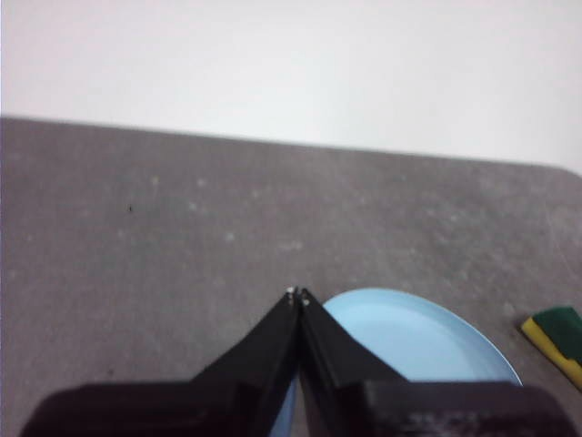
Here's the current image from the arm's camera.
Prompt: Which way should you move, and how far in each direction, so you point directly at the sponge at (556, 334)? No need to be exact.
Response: right by 28 cm, then down by 20 cm

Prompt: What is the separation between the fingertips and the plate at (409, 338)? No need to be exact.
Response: approx. 32 cm

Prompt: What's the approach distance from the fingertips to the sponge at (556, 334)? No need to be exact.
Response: approx. 26 cm

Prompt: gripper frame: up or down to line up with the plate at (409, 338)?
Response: down

